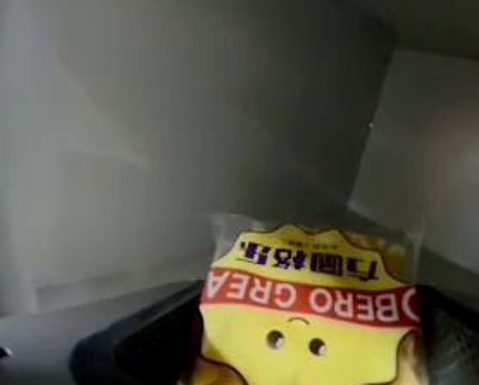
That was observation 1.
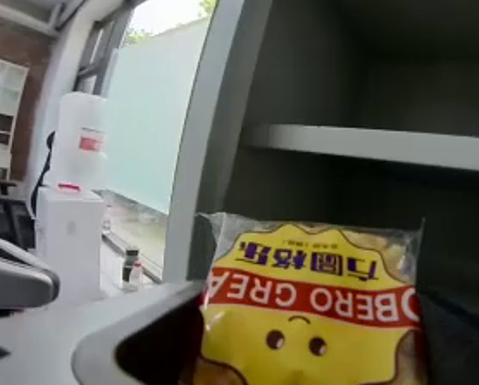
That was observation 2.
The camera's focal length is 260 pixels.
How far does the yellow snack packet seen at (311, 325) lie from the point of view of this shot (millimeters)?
Around 74mm
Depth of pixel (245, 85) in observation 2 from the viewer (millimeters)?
Around 191mm
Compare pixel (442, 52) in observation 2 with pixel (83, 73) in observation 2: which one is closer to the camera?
Pixel (442, 52) in observation 2
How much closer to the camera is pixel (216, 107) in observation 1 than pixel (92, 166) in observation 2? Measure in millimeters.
1117mm
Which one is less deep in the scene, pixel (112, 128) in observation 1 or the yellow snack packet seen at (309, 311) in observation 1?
The yellow snack packet seen at (309, 311) in observation 1
